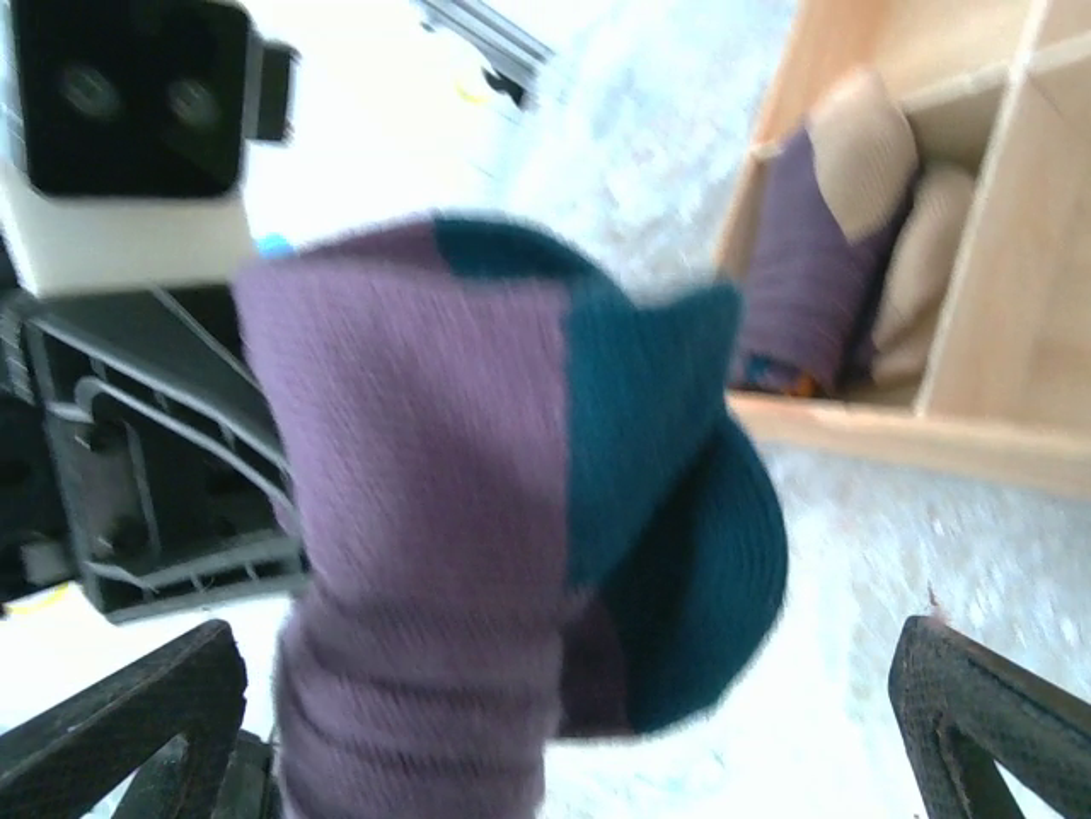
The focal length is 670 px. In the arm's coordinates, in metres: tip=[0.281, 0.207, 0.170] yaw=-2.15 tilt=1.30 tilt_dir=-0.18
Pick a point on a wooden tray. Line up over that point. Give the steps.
Wooden tray: pixel (991, 75)
Where the gripper would land: (566, 654)
Error right in the image: about 0.069 m
Error up in the image: about 0.173 m
Image right, in the arm's axes = (cos(yaw), sin(yaw)) = (cos(-2.15), sin(-2.15)) = (-0.547, -0.837)
Image up, in the arm's axes = (-sin(yaw), cos(yaw)) = (0.837, -0.547)
Move = error right * image right + error up * image up = 0.069 * (-0.547, -0.837) + 0.173 * (0.837, -0.547) = (0.107, -0.152) m
New position = tip + move = (0.281, 0.207) + (0.107, -0.152) = (0.388, 0.055) m
Distance to move = sqrt(0.107^2 + (-0.152)^2) = 0.186 m
Lined up already (within 0.02 m)? 0.186 >= 0.02, so no
